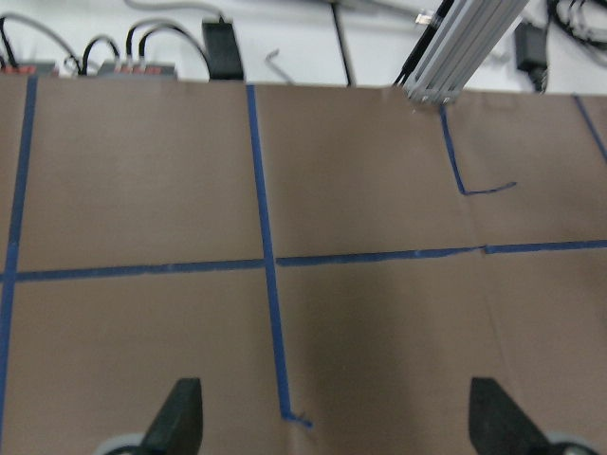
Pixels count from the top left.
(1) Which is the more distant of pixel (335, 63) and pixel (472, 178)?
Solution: pixel (335, 63)
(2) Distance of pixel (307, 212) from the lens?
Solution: about 485 mm
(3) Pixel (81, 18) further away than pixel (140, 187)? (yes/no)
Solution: yes
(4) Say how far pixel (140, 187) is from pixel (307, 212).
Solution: about 178 mm
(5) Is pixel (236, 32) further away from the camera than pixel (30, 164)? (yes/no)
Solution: yes
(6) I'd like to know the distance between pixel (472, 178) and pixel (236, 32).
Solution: about 402 mm
